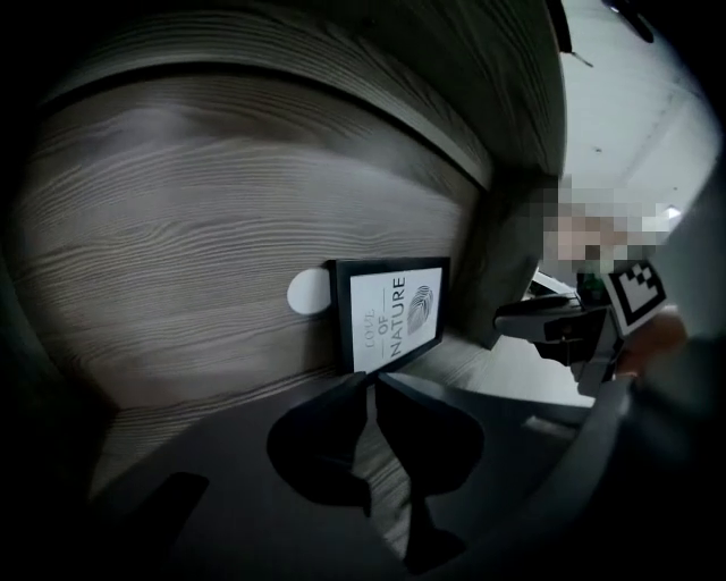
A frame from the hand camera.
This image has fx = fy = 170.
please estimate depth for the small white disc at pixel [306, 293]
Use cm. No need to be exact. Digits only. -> 16
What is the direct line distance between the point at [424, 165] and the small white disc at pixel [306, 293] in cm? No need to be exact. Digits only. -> 19
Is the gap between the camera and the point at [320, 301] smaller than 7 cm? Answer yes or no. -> No.
